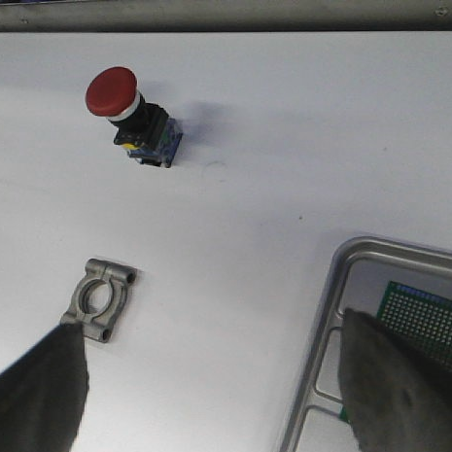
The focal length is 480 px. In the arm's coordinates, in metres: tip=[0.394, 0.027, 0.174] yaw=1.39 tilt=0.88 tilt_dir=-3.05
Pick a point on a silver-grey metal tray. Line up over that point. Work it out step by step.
Silver-grey metal tray: pixel (366, 262)
Where the gripper would land: (313, 416)
Offset right in the picture ~ 0.041 m
Offset up in the picture ~ 0.081 m
Picture right, in the arm's axes = (cos(yaw), sin(yaw)) = (cos(1.39), sin(1.39)) = (0.180, 0.984)
Picture up, in the arm's axes = (-sin(yaw), cos(yaw)) = (-0.984, 0.180)
Move = offset right * picture right + offset up * picture up = 0.041 * (0.180, 0.984) + 0.081 * (-0.984, 0.180) = (-0.072, 0.055) m
Target = tip + move = (0.394, 0.027) + (-0.072, 0.055) = (0.322, 0.082) m
Length of the move = sqrt((-0.072)**2 + 0.055**2) = 0.091 m
Lined up to begin with (within 0.02 m)? 0.091 >= 0.02, so no
